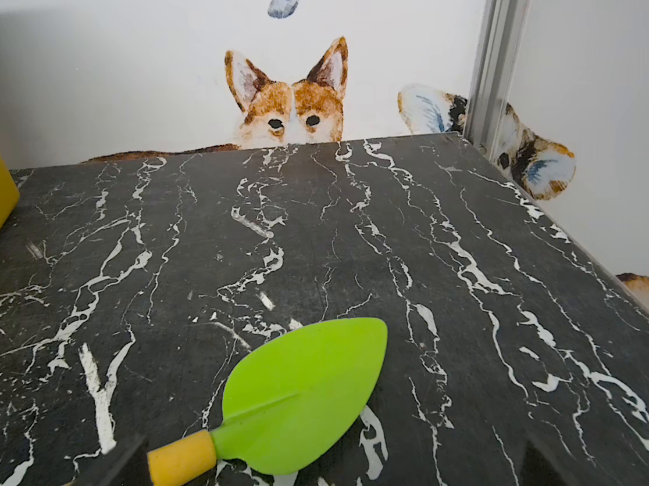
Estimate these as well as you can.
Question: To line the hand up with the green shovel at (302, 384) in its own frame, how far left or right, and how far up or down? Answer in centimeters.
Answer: left: 2.1, down: 7.9

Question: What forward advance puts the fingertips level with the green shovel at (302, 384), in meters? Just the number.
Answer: 0.096

